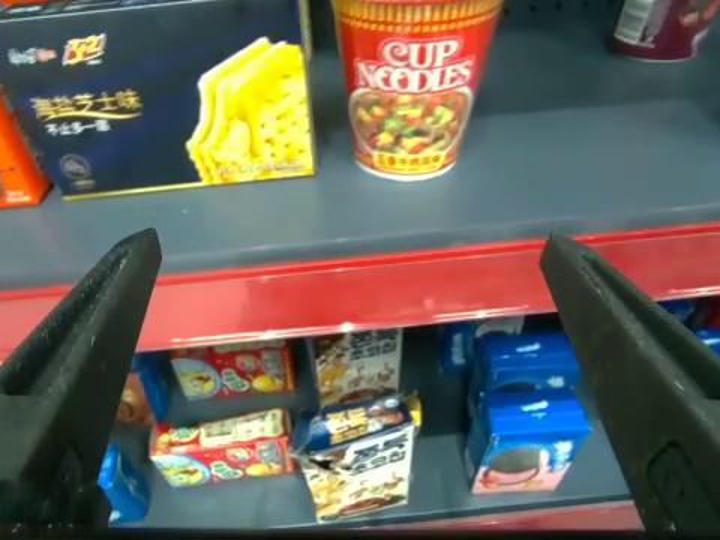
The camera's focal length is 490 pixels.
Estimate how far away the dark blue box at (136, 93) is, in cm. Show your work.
True size ≈ 16.3 cm
Edges: (11, 105), (307, 77)
Size in pixels = √((307 - 11)² + (105 - 77)²) = 297 px
Depth = focal length · true size / size in pixels = 490 · 16.3 / 297 = 26.9 cm
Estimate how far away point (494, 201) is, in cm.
28.1
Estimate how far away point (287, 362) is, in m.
0.65
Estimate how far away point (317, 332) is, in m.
0.27
